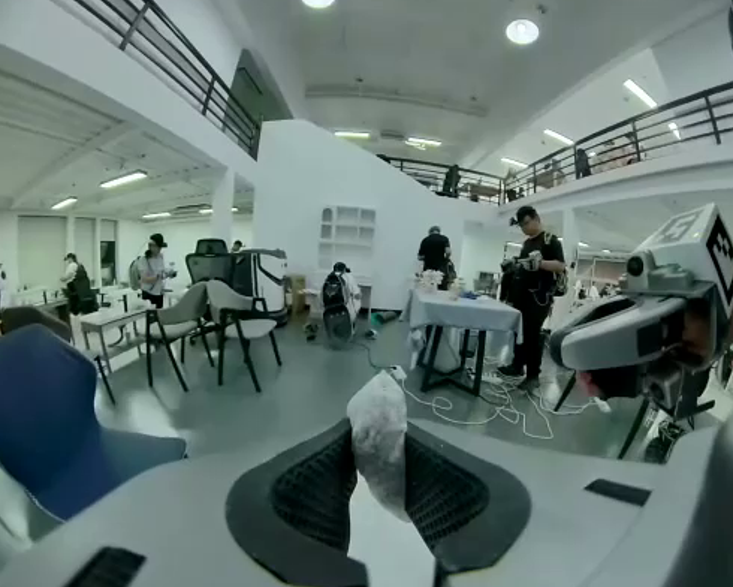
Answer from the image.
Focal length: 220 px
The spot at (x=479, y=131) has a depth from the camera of 667.6 centimeters.
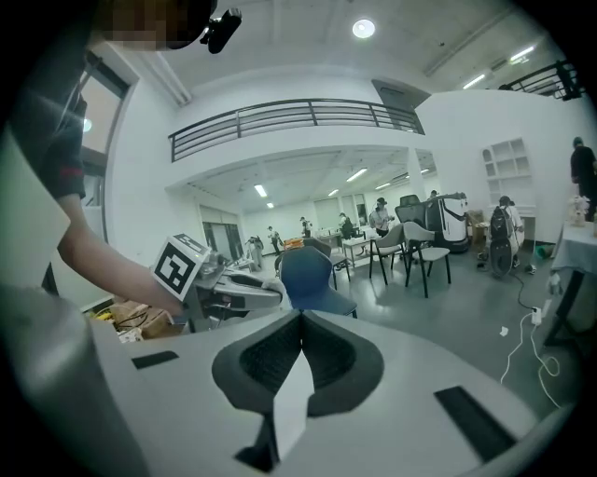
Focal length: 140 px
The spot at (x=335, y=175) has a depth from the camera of 482.2 centimeters.
